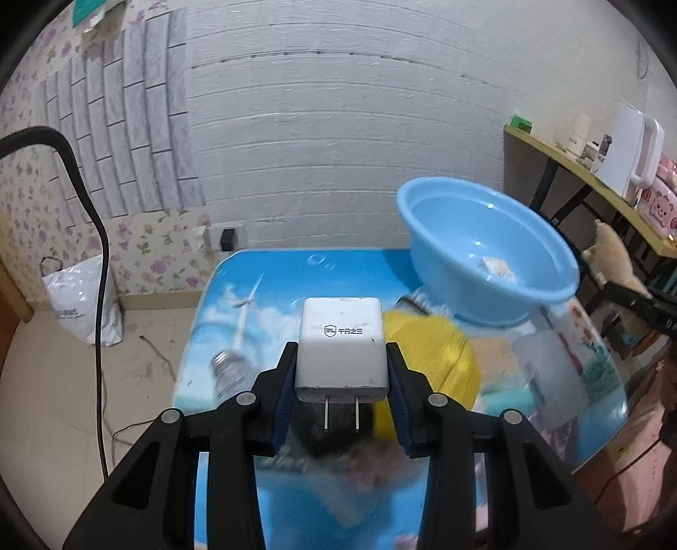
**Question:** the camera and pixel (x=160, y=190) less than 300mm apart?
**Answer:** No.

**Question:** I'd like the distance from the camera to pixel (x=420, y=351). I need it in mm. Digits only.
**Answer:** 159

**Question:** Please estimate how far pixel (x=160, y=190) lies from pixel (x=524, y=136). I need it in mm. Digits only.
**Answer:** 1049

**Question:** Which is nearer to the camera, would you say: pixel (x=200, y=98) or pixel (x=537, y=185)?
**Answer:** pixel (x=200, y=98)

**Question:** Is pixel (x=524, y=136) farther from the camera than pixel (x=127, y=315), or is it the other way around?
**Answer:** pixel (x=127, y=315)

**Question:** Straight-line distance, pixel (x=309, y=81) to pixel (x=420, y=351) in mm? Digits only.
**Answer:** 611

**Question:** Camera-to-pixel (x=309, y=81) range in mm? Digits only.
**Answer:** 467

**Question:** I'm wondering how far pixel (x=200, y=98) is from pixel (x=537, y=185). I need it in mm. Digits only.
**Answer:** 1121

